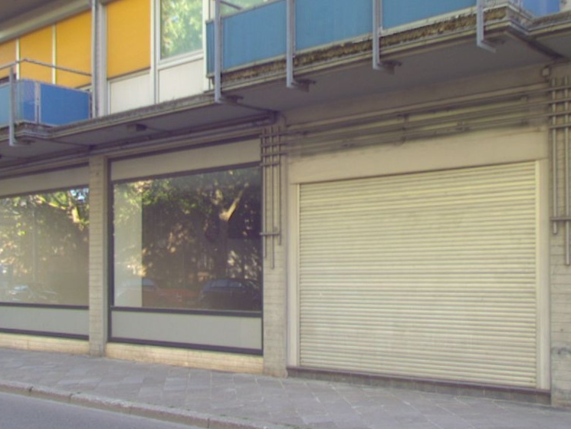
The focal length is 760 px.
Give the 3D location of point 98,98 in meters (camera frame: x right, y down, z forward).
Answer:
(-3.22, -1.93, 13.16)

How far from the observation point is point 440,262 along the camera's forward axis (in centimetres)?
909

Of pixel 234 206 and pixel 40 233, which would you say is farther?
pixel 234 206

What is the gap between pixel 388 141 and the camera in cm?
962

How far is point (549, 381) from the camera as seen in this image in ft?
26.8

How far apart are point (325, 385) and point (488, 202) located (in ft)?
9.79

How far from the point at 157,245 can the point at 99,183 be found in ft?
20.2

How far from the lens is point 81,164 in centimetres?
1355

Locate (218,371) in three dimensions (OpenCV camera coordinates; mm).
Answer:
(-990, 2229, 11025)

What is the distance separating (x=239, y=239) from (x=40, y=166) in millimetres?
8191

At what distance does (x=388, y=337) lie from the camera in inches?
372

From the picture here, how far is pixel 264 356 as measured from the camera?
10.5 m

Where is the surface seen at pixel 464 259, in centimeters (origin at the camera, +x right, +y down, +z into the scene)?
(205, 51, 889)

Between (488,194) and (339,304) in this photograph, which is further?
(339,304)

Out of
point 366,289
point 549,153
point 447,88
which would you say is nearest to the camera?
point 549,153

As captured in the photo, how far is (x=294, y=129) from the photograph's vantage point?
33.8 feet

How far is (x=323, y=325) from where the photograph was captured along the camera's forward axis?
1008 cm

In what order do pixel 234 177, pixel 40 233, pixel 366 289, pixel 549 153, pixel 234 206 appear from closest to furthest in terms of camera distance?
pixel 549 153
pixel 366 289
pixel 234 177
pixel 40 233
pixel 234 206

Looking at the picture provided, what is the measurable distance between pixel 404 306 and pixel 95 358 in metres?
6.03

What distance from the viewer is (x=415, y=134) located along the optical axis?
30.7 feet

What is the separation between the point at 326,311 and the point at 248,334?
1433 mm

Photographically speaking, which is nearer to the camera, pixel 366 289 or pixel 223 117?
pixel 366 289

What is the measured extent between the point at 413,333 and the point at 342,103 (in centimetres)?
296
